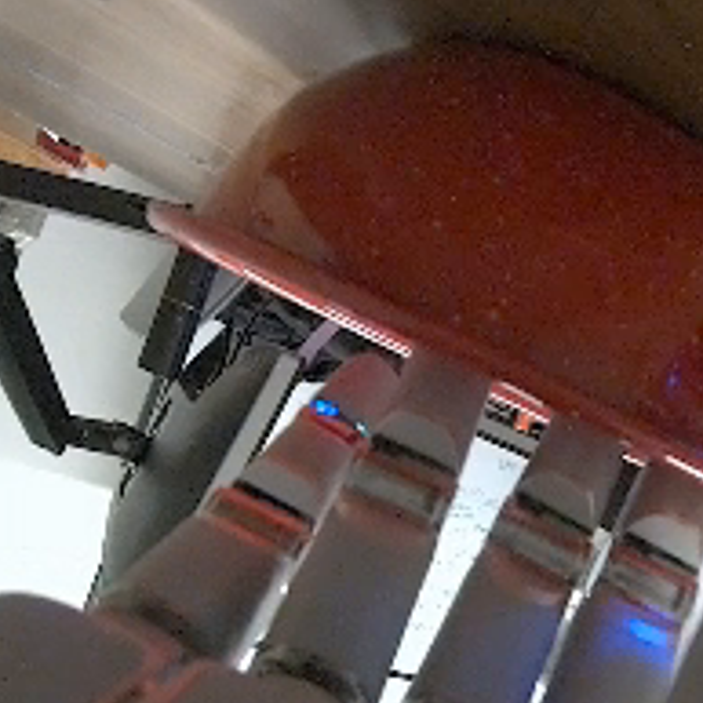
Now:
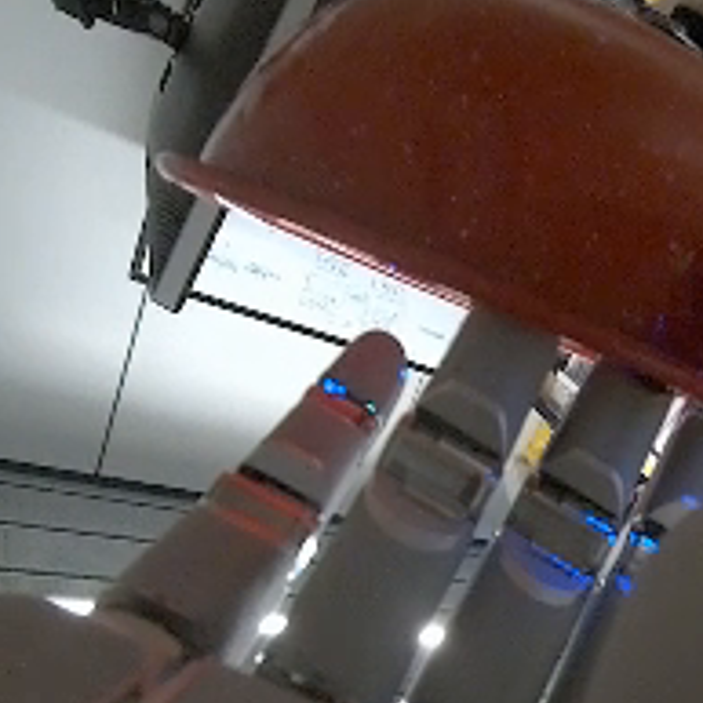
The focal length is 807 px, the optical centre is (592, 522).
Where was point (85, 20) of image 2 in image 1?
[55, 448]
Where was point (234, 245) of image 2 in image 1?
hidden
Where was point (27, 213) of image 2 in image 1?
out of view
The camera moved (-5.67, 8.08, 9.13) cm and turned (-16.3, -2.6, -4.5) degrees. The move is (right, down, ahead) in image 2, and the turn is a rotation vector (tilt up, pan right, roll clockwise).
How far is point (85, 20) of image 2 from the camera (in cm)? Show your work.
In image 1: (55, 448)
Lens distortion: small, but non-square pixels can throw off triangulation
Depth by eye ≈ 81.2 cm
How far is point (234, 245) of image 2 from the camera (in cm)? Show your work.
In image 1: hidden, so can't triangulate
Depth by eye ≈ 209.8 cm
